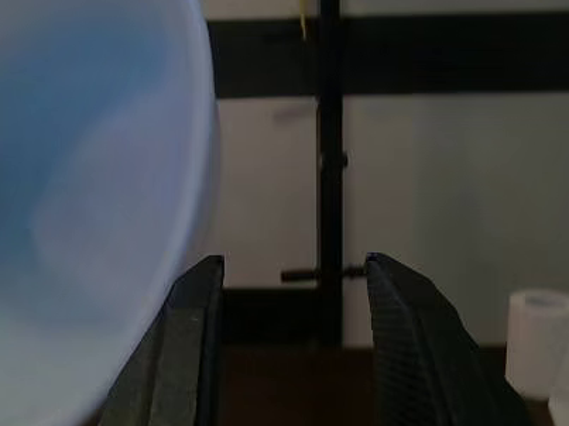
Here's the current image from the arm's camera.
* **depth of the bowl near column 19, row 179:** 18.4 cm
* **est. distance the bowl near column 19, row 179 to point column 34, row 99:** 2.7 cm
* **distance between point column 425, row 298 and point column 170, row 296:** 3.9 cm
